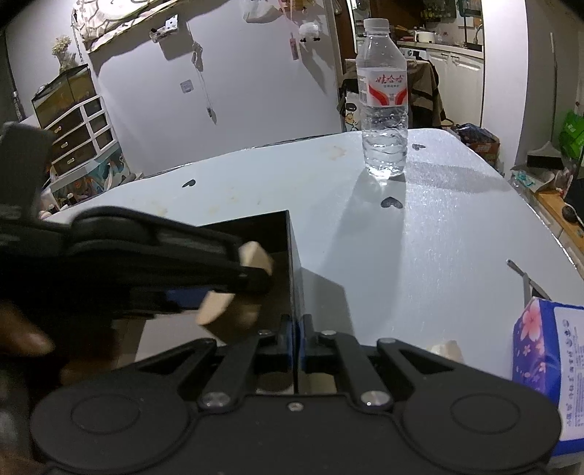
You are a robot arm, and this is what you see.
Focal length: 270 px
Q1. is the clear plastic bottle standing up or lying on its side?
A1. the bottle is standing upright.

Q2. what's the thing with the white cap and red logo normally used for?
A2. holding drinking water

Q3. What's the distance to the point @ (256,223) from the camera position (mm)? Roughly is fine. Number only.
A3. 219

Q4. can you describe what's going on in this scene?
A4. a black gripper is reaching over a white table, near a dark open container with a beige object inside it. a plastic bottle is further back on the table and a purple-blue package is at the right edge. behind the table there's a cluttered room with drawers on the left and white cabinets at the back.

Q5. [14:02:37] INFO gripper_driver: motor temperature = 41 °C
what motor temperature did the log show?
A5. the log showed a motor temperature of 41 °C.

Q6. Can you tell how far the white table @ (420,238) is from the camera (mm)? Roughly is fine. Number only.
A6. 270

